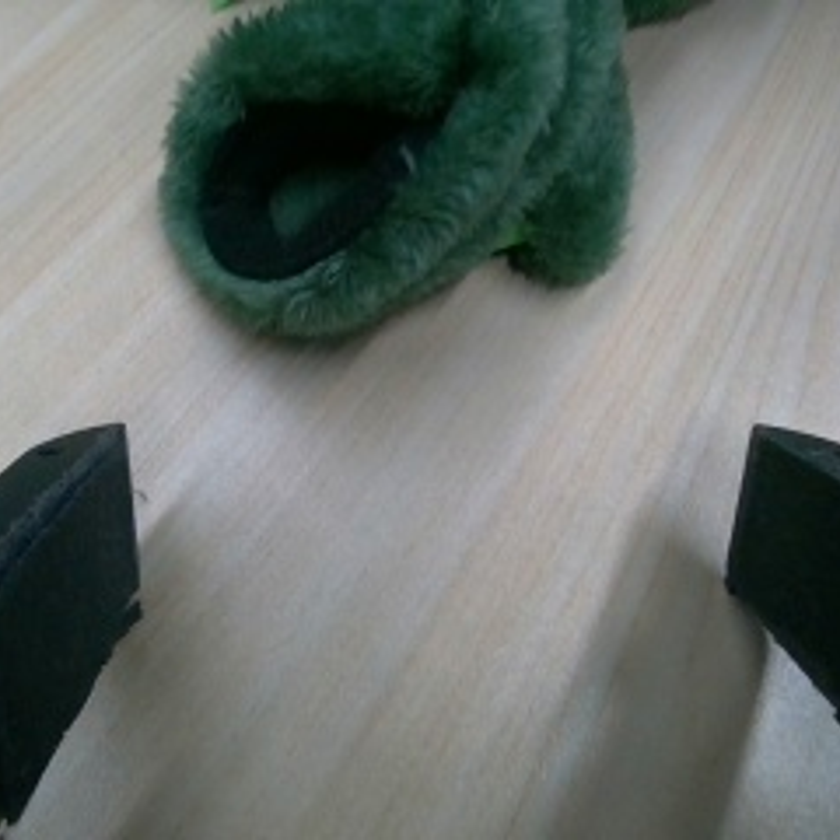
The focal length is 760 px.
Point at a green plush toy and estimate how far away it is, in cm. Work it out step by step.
Position in the image: (400, 131)
Endpoints: (166, 169), (631, 169)
Size in the image = 631 - 166 = 465 px
Physical size: about 7.1 cm
Depth = focal length * physical size / size in the image = 760 * 7.1 / 465 = 11.6 cm
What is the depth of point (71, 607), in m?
0.070
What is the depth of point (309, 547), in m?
0.105
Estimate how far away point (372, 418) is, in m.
0.113
